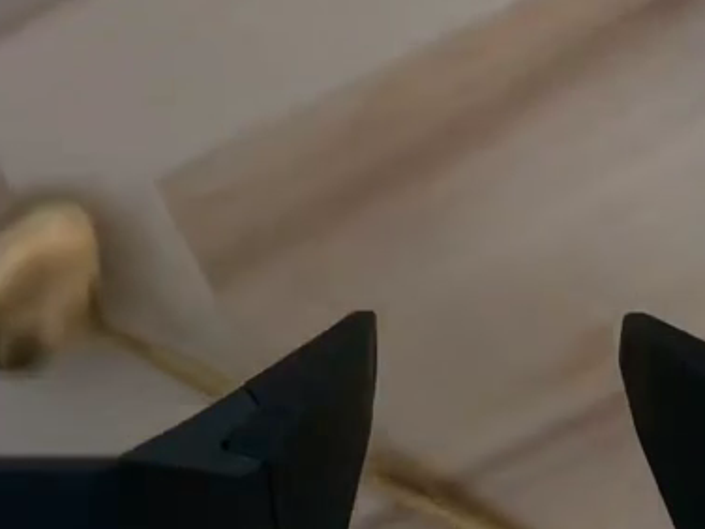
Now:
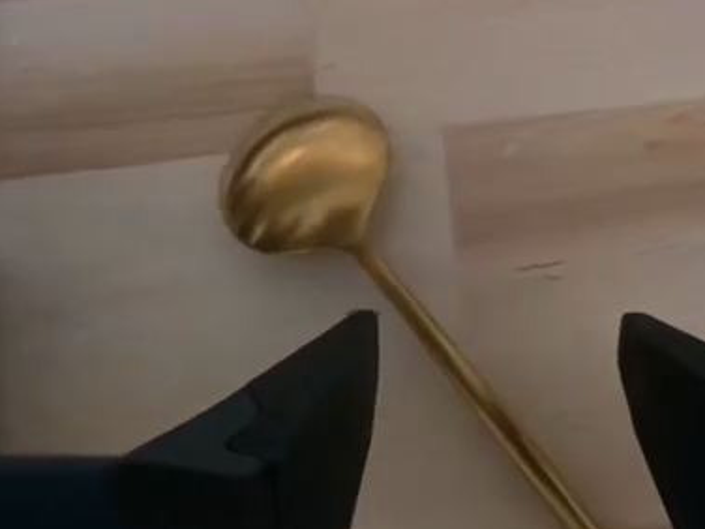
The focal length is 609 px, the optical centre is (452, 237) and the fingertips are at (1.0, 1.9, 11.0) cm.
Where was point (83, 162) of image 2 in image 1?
out of view
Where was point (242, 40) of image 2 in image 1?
out of view
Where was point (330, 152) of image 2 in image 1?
[49, 244]
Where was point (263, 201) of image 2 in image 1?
out of view
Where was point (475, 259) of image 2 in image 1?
[233, 295]
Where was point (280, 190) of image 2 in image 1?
[8, 300]
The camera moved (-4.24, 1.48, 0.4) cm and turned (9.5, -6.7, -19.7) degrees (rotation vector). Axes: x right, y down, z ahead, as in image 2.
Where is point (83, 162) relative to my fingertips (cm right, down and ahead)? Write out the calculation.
Same point in image 1: out of view, so can't triangulate
Estimated depth ~ 13.0 cm
Right of the camera = (x - centre x) * depth / focal length = (83 - 452) * 13.0 / 609 = -7.9 cm
Down from the camera = (y - centre y) * depth / focal length = (162 - 237) * 13.0 / 609 = -1.6 cm
Offset = (right, down, depth) - fingertips = (-7.9, -1.6, 13.0) - (1.0, 1.9, 11.0) = (-8.9, -3.5, 2.0) cm
Between the fingers? no
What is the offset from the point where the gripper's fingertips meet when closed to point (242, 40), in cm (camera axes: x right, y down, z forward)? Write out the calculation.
Same point in image 1: out of view, so can't triangulate
Estimated depth ~ 13.5 cm
Right of the camera = (x - centre x) * depth / focal length = (242 - 452) * 13.5 / 609 = -4.7 cm
Down from the camera = (y - centre y) * depth / focal length = (40 - 237) * 13.5 / 609 = -4.4 cm
Offset = (right, down, depth) - fingertips = (-4.7, -4.4, 13.5) - (1.0, 1.9, 11.0) = (-5.7, -6.3, 2.5) cm
Between the fingers? no
